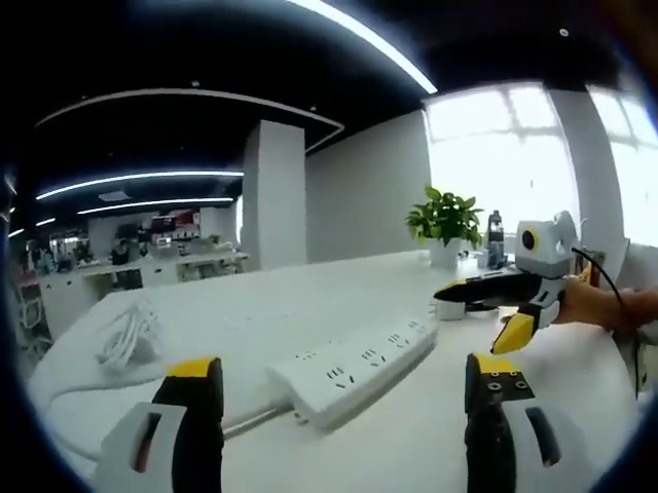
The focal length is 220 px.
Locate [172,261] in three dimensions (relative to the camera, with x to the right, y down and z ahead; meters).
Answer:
(-1.606, 0.019, 1.648)

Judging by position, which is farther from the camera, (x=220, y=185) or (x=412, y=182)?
(x=220, y=185)

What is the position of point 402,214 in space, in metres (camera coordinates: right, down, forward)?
(0.783, -0.560, 2.584)

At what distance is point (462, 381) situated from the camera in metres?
0.18

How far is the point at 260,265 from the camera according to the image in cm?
259.3

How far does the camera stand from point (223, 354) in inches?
9.81

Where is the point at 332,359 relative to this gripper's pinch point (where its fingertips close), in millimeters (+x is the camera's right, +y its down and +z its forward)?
(-4, 46, 69)

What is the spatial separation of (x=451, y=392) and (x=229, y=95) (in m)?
3.09

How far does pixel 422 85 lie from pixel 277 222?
2436 millimetres

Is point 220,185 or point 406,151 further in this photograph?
point 220,185

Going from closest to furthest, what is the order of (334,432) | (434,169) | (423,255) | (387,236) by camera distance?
(334,432)
(423,255)
(434,169)
(387,236)

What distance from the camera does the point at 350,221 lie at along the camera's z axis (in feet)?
10.57

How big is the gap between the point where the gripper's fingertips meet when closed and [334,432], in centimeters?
8.8

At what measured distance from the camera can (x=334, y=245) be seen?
3.49 meters

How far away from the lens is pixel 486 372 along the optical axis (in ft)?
0.24

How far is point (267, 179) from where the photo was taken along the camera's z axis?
258.2 centimetres

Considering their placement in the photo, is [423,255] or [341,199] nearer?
[423,255]

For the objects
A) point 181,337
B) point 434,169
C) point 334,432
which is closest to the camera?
point 334,432

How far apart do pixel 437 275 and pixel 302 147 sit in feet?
9.55

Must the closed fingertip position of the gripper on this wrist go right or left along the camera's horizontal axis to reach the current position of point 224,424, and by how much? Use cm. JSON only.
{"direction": "left", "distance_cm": 9.6}

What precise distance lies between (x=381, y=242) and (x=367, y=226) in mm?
330

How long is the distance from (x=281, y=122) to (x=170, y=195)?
333.1 cm

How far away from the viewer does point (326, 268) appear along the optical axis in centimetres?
96.7

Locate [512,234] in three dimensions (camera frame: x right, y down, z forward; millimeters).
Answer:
(1707, -244, 1640)

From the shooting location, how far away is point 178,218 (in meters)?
3.66

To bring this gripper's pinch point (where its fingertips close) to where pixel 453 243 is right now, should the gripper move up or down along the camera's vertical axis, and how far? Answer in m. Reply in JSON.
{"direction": "up", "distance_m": 0.117}

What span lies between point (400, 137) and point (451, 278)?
2.50m
